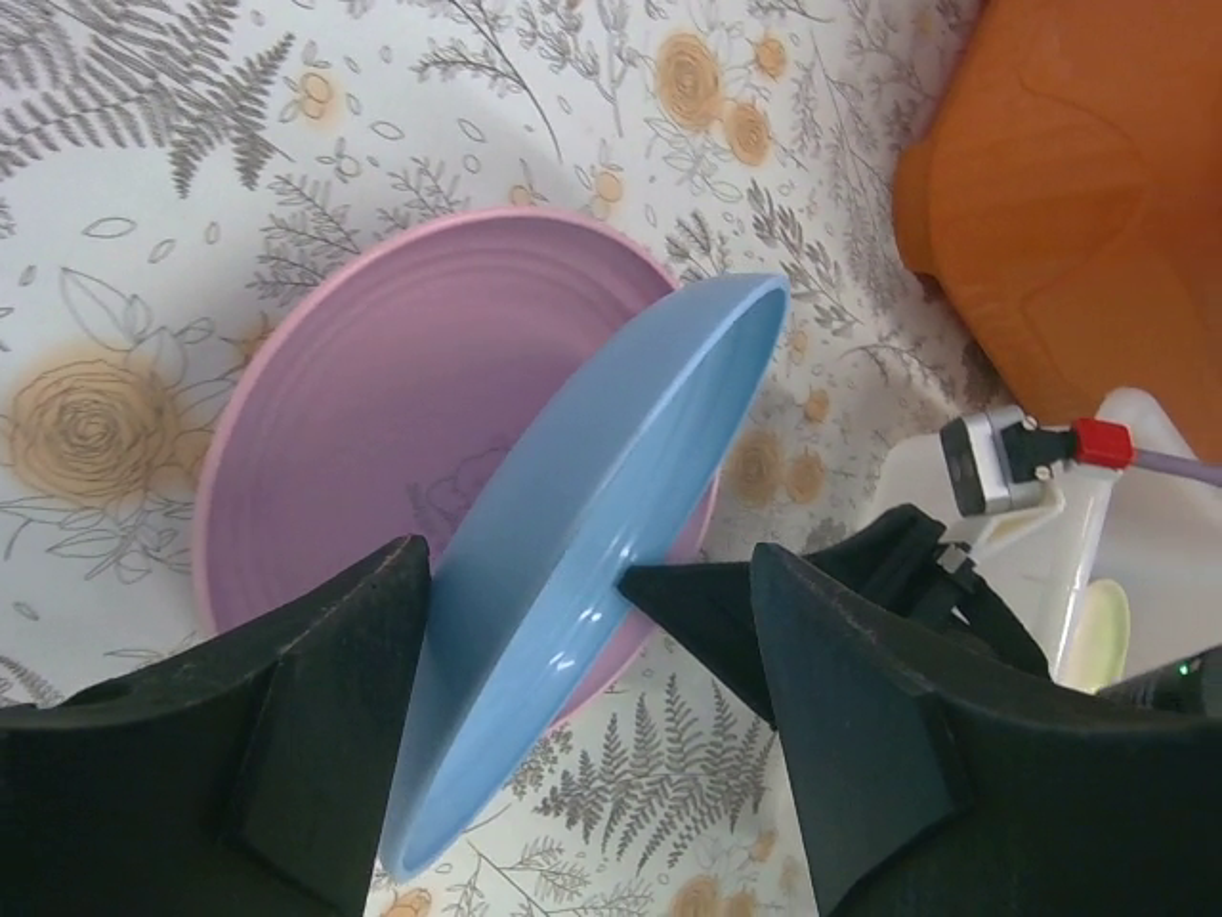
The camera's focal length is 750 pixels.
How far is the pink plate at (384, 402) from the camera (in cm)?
22.3
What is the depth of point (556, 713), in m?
0.296
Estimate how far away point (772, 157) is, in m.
0.358
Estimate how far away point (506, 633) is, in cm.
13.0
